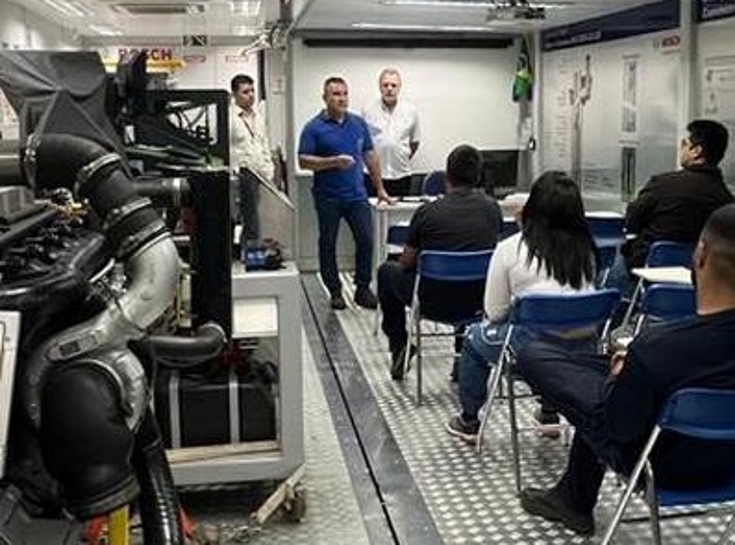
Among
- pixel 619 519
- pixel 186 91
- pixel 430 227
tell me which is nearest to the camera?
pixel 619 519

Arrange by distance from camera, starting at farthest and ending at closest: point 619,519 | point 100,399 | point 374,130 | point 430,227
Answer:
point 374,130, point 430,227, point 619,519, point 100,399

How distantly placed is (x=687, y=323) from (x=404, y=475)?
1596 mm

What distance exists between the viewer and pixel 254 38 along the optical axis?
1478 centimetres

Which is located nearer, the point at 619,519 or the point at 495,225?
the point at 619,519

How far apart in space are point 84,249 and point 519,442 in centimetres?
286

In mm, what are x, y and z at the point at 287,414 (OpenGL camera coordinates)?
(-269, -480, -3374)

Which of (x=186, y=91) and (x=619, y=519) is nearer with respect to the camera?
(x=619, y=519)

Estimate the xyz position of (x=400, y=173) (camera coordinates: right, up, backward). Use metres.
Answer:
(0.29, 0.87, -8.83)

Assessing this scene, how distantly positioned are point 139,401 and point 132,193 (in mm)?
337

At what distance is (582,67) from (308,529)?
710cm

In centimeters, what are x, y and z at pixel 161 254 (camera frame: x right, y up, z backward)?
(-32, 3, -155)

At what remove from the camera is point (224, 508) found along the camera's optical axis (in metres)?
3.54

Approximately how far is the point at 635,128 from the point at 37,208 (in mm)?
7168

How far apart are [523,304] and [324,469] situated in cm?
103

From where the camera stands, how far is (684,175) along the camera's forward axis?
17.9 ft

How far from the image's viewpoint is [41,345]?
145cm

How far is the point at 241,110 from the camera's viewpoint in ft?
24.6

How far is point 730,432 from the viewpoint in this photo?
8.46 feet

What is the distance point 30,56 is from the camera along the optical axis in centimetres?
364

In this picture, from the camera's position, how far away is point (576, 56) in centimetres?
963

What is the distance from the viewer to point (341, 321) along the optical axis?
6634mm

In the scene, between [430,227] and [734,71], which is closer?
[430,227]
